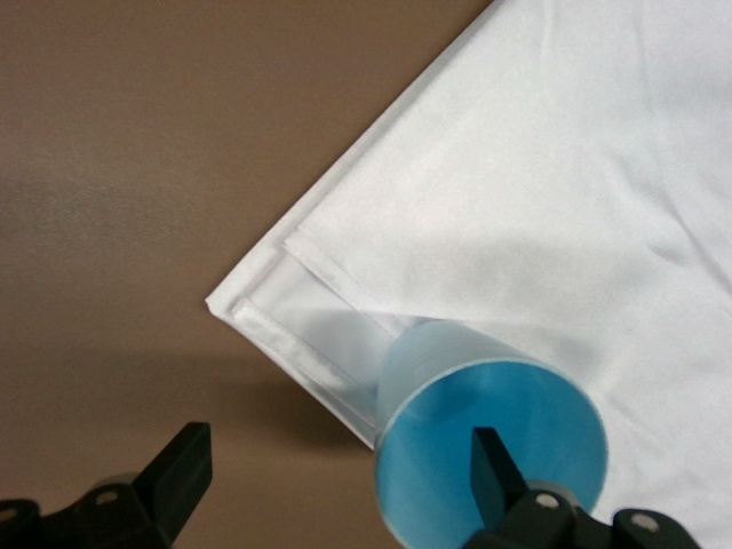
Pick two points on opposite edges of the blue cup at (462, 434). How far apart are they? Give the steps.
True size ≈ 8.5 cm
Endpoints: (379, 434), (604, 434)
Apparent size = 604 − 379 = 225 px
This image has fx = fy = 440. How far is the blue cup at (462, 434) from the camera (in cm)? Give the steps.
Depth = focal length × true size ÷ apparent size = 440 × 8.5 ÷ 225 = 16.6 cm
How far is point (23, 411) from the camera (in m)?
0.196
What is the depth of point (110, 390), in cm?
20.1
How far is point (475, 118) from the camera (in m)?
0.211
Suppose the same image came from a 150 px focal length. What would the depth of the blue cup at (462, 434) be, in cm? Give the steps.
Depth = focal length × true size ÷ apparent size = 150 × 8.5 ÷ 225 = 5.7 cm
